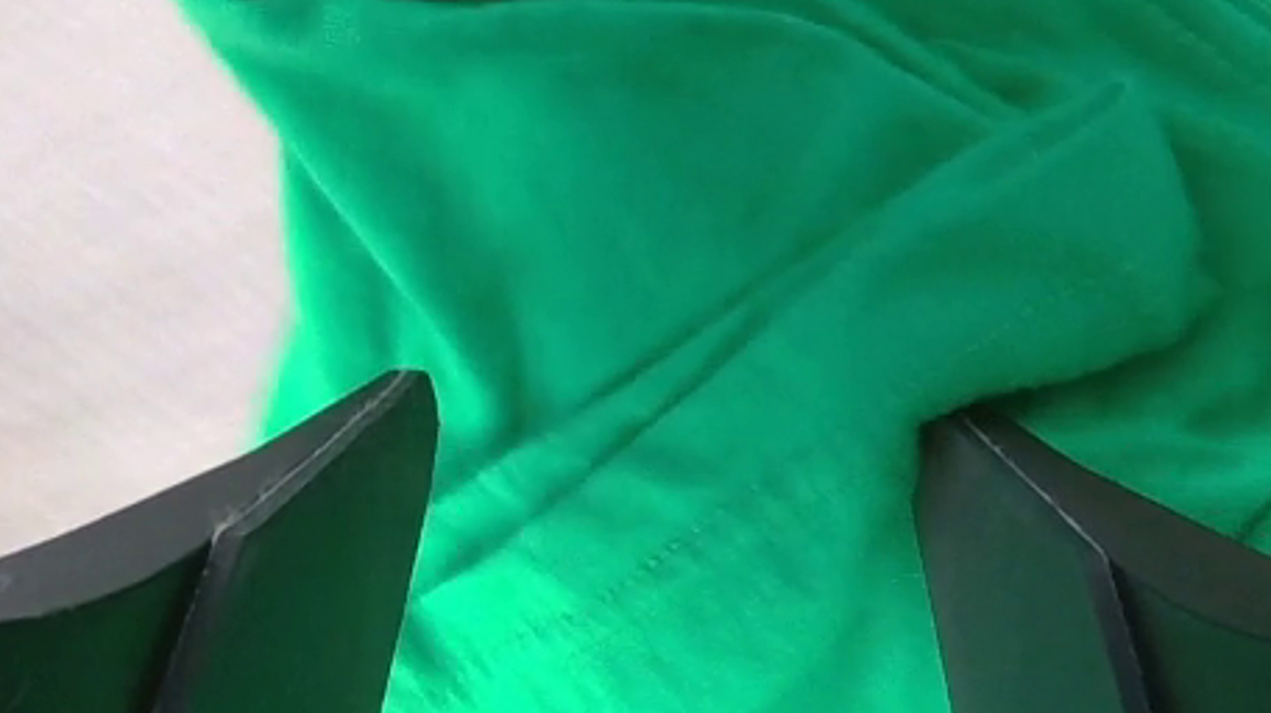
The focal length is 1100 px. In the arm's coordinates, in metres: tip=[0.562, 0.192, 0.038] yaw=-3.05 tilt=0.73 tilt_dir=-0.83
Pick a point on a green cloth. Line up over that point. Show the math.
Green cloth: at (795, 32)
Spot straight below the gripper: (663, 400)
Error right in the picture ≈ 0.013 m
Error up in the picture ≈ 0.049 m
Picture right, in the arm's axes = (cos(yaw), sin(yaw)) = (cos(-3.05), sin(-3.05)) = (-0.996, -0.091)
Picture up, in the arm's axes = (-sin(yaw), cos(yaw)) = (0.091, -0.996)
Move = error right × picture right + error up × picture up = 0.013 × (-0.996, -0.091) + 0.049 × (0.091, -0.996) = (-0.008, -0.050) m
Target = tip + move = (0.562, 0.192) + (-0.008, -0.050) = (0.554, 0.142) m
Length of the move = √((-0.008)² + (-0.050)²) = 0.051 m
Lined up already (within 0.02 m)? 0.051 ≥ 0.02, so no
